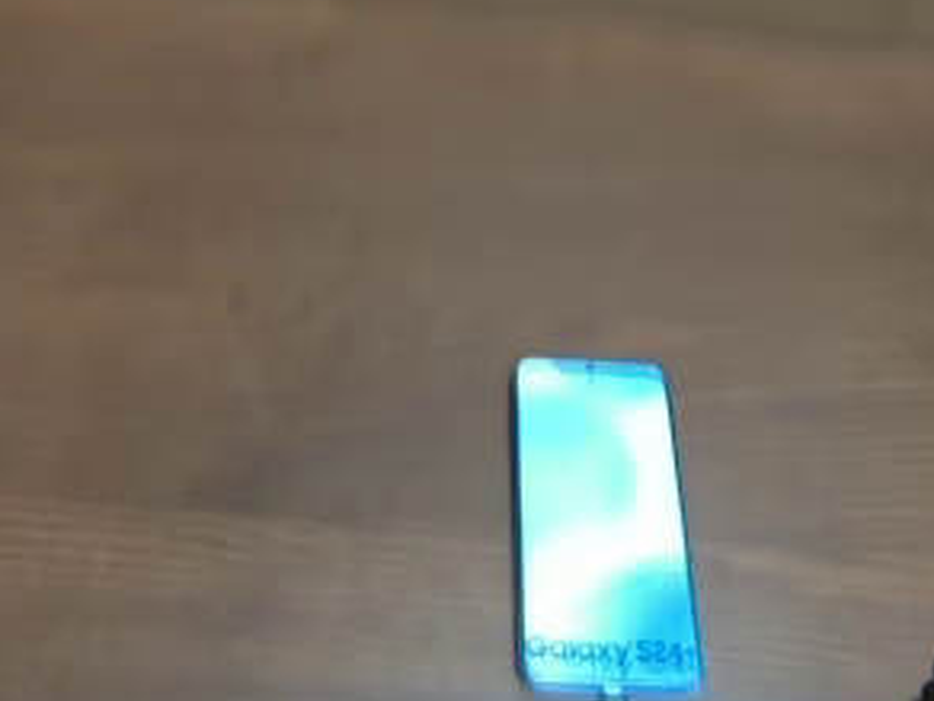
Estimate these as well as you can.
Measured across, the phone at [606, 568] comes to 7.2 centimetres.
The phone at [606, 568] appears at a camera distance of 44.5 centimetres.
